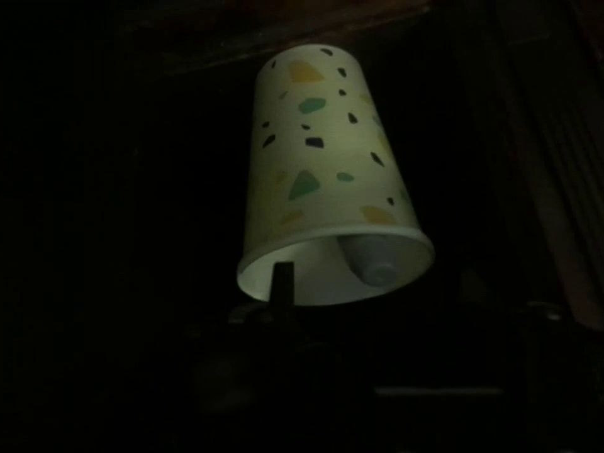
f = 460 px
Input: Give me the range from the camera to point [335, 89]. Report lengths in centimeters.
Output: Roughly 21.4 centimeters.
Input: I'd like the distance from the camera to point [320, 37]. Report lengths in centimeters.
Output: About 22.8 centimeters from the camera.
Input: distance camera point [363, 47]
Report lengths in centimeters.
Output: Depth: 23.7 centimeters.
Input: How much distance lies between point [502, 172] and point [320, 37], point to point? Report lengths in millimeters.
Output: Around 110 millimeters, point to point.
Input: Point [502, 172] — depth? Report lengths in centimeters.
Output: It's roughly 18.5 centimeters from the lens.
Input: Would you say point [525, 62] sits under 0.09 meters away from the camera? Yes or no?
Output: no
